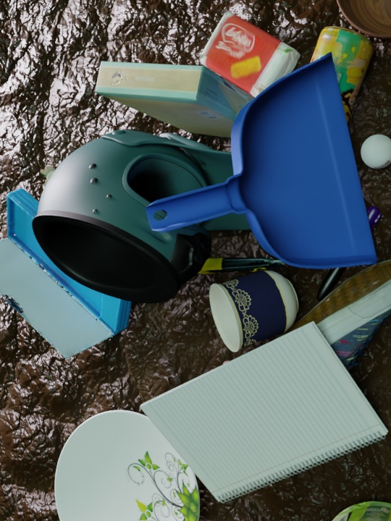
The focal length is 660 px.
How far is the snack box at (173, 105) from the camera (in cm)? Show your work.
Opposite edges: (101, 61), (235, 118)
Real size: about 17.3 cm
Size in pixels = sqrt((235 - 101)^2 + (118 - 61)^2) = 146 px
Distance = focal length * real size / size in pixels = 660 * 17.3 / 146 = 78.2 cm
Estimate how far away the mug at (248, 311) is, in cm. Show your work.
Opposite edges: (214, 321), (296, 294)
Real size: about 10.7 cm
Size in pixels = sqrt((296 - 214)^2 + (321 - 294)^2) = 86 px
Distance = focal length * real size / size in pixels = 660 * 10.7 / 86 = 82.1 cm
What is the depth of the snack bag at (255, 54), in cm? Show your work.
Opposite edges: (216, 26), (292, 70)
Real size: about 11.4 cm
Size in pixels = sqrt((292 - 216)^2 + (70 - 26)^2) = 88 px
Distance = focal length * real size / size in pixels = 660 * 11.4 / 88 = 85.5 cm
